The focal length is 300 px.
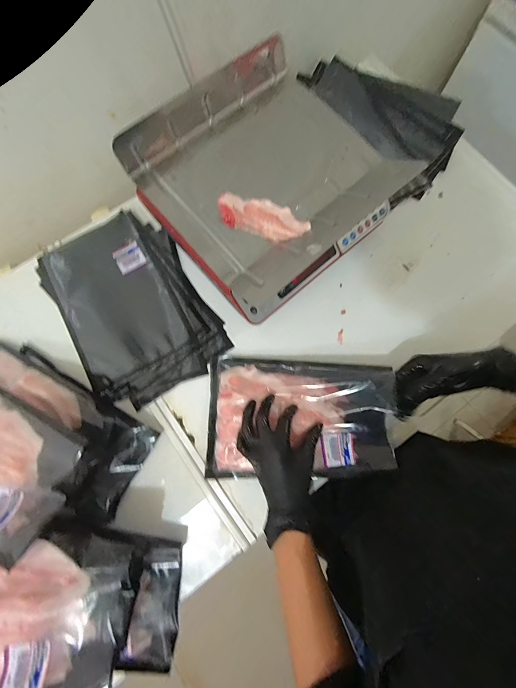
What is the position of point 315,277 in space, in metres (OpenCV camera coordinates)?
(0.103, -0.119, 0.532)

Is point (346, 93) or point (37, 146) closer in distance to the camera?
point (37, 146)

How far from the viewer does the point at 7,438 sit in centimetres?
42.2

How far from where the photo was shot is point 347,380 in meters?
0.49

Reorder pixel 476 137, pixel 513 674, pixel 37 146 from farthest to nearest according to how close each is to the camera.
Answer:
pixel 476 137
pixel 37 146
pixel 513 674

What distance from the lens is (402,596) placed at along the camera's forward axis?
0.40 meters

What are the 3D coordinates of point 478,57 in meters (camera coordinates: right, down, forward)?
(0.636, -0.830, 0.862)

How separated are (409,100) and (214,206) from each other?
0.47m

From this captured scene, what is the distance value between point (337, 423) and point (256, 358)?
172 millimetres

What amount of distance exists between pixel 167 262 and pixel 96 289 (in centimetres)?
14.1

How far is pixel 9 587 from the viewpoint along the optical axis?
0.37 m

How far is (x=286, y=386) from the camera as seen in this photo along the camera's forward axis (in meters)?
0.50

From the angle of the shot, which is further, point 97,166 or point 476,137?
point 476,137

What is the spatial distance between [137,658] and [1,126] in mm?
841

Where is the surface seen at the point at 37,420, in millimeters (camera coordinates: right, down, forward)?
(-310, 108, 420)

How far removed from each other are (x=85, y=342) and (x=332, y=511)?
508mm

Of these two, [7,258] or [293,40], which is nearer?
[7,258]

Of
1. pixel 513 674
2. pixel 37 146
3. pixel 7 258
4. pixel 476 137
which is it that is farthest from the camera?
pixel 476 137

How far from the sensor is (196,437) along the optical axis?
50.1 cm

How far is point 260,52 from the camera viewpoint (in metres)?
0.49

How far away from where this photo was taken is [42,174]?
555mm

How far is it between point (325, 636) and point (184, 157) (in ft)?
2.32

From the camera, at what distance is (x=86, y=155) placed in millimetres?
561
